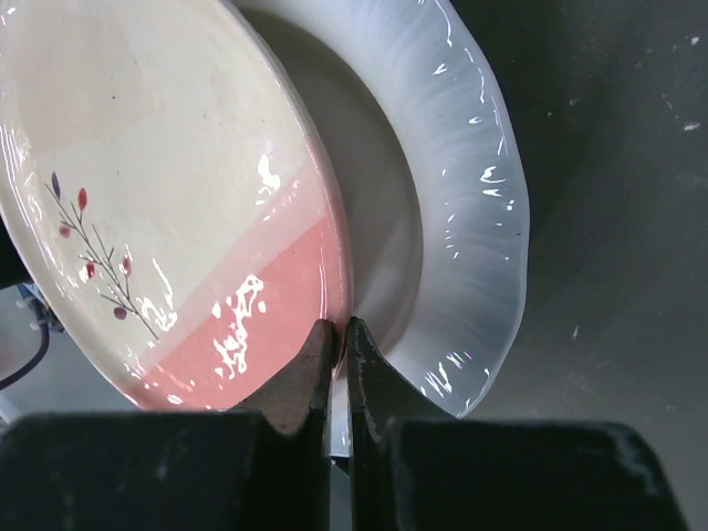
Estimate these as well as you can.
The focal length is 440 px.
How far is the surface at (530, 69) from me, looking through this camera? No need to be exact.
about 13 cm
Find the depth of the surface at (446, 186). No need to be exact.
about 12 cm
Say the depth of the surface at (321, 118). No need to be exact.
about 17 cm
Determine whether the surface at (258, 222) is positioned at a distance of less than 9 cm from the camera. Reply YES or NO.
NO
